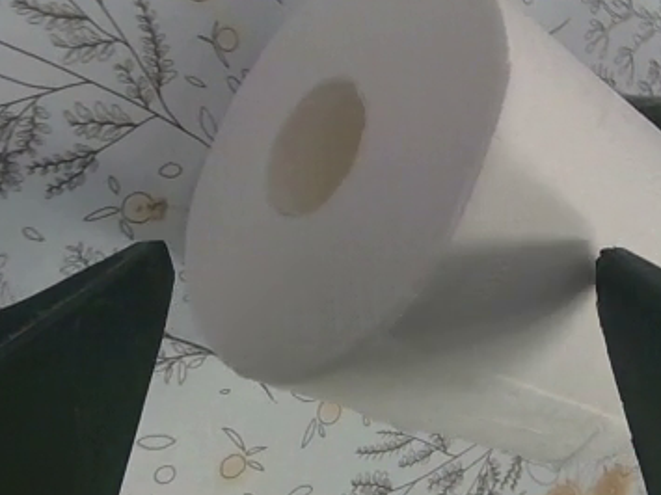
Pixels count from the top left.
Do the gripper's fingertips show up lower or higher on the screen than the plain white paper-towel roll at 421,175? lower
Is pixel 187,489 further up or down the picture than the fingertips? down
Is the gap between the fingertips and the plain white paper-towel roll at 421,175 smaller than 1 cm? no
